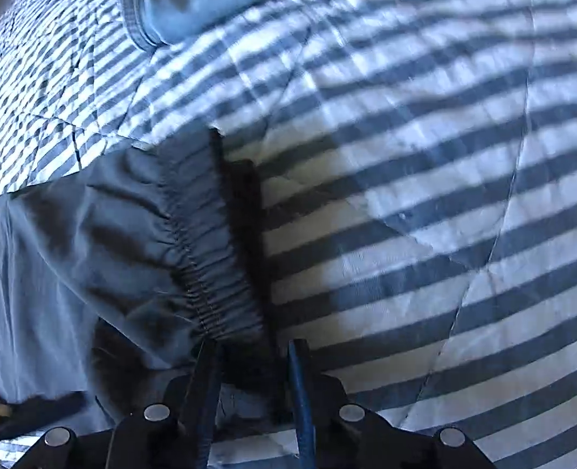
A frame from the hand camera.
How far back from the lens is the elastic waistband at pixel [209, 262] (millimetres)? roughly 129 millimetres
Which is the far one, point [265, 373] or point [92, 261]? point [92, 261]
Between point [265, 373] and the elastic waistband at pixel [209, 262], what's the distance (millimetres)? roughly 49 millimetres
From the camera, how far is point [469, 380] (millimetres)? roughly 116 millimetres
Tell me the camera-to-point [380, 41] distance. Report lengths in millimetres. roughly 148 millimetres
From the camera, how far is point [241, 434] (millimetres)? roughly 138 millimetres
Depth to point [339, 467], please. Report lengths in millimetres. roughly 62 millimetres
